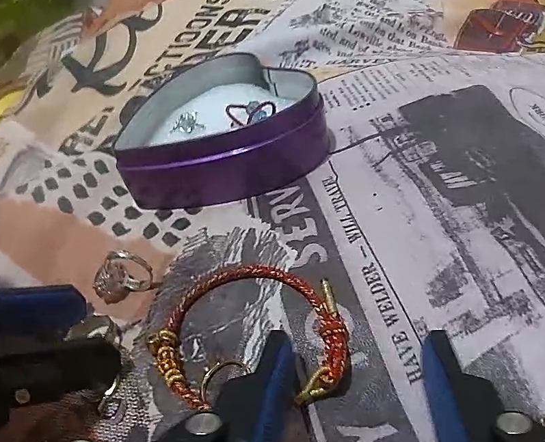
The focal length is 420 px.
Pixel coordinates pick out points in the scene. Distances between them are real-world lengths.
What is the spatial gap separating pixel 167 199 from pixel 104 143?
0.09 m

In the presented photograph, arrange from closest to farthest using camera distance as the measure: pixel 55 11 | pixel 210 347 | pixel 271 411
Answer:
pixel 271 411 < pixel 210 347 < pixel 55 11

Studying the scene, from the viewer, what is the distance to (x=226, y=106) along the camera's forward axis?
20.6cm

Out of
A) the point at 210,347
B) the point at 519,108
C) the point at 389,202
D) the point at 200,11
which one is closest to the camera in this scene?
the point at 210,347

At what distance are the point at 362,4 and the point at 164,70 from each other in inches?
6.49

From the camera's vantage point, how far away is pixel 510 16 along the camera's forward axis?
300 mm

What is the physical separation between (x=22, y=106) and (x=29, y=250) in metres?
0.18

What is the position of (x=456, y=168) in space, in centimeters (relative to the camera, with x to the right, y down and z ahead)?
(7.7, -2.3, 16.7)

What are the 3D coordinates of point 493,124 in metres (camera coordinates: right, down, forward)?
(0.106, -0.049, 0.183)

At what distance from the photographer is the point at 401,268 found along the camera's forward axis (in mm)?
138

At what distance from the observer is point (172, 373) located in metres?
0.13

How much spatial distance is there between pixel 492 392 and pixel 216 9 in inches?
14.05

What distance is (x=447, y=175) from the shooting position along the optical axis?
0.539 ft

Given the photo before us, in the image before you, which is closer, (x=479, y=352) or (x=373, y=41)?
(x=479, y=352)

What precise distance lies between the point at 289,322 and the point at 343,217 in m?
0.05

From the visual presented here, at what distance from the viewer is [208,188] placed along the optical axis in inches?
7.35

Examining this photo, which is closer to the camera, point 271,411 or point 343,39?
point 271,411

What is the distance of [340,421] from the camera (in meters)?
0.11

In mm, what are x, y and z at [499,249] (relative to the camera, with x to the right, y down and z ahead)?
(79, 9, 132)

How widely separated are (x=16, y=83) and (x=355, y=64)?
1021 mm

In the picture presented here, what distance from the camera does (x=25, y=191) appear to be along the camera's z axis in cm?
20.2

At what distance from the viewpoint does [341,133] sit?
209mm

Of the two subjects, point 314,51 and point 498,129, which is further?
point 314,51
